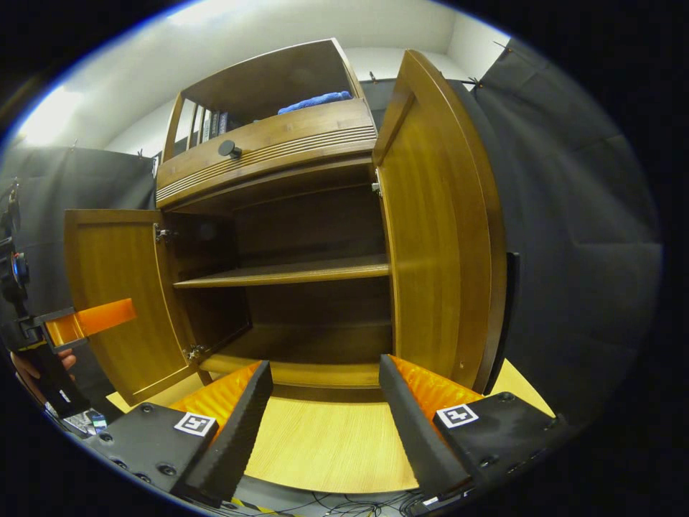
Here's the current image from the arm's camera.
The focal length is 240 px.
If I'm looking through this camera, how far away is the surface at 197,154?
The depth is 41.5 centimetres.
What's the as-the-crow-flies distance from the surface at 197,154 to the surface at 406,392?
Best guess: 61.6 centimetres.
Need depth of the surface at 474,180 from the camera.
Around 9.6 centimetres.
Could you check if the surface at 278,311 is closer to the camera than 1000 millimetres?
Yes
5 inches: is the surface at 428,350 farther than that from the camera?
Yes
